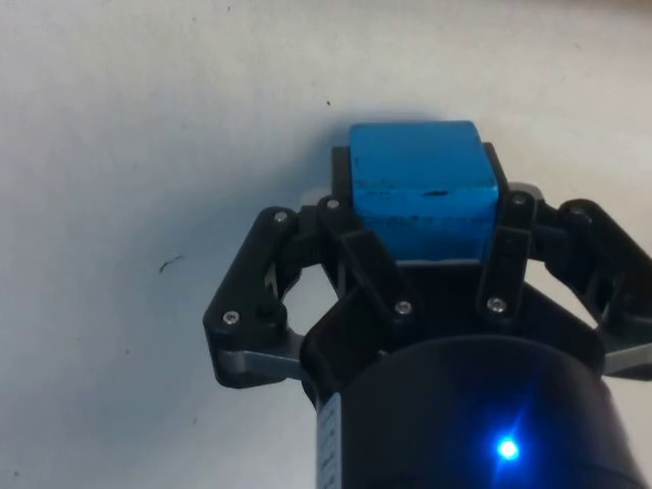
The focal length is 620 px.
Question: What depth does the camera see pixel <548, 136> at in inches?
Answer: 11 inches

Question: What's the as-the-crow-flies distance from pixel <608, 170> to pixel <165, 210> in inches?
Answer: 8 inches

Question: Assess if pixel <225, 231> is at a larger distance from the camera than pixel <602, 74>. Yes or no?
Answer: Yes

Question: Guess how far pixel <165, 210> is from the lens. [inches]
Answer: 12 inches

